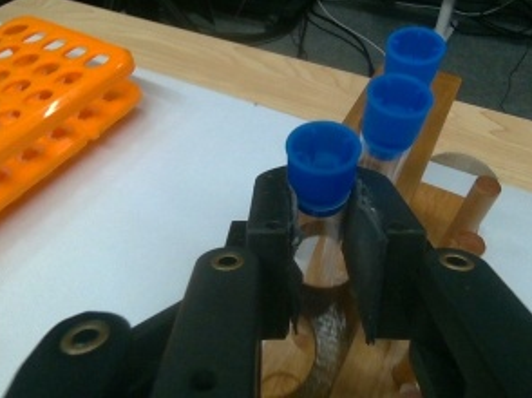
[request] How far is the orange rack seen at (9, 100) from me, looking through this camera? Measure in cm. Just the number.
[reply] 23.3
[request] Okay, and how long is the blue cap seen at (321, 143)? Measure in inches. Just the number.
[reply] 0.8
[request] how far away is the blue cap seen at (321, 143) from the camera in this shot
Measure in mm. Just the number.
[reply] 75
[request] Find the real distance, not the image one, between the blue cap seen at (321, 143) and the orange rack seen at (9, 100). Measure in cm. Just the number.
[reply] 23.5
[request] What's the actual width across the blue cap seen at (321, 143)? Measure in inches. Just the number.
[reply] 0.5
